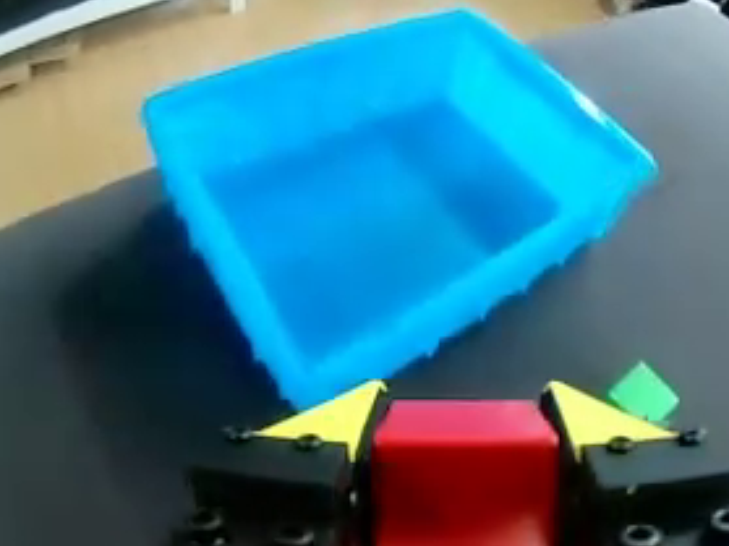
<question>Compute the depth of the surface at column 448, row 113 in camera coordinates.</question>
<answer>About 0.370 meters from the camera.</answer>
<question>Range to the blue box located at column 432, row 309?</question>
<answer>Approximately 0.208 meters.</answer>
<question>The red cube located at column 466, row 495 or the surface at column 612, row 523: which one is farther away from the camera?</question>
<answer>The red cube located at column 466, row 495 lies farther out.</answer>
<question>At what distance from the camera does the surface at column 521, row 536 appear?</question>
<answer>0.088 meters.</answer>
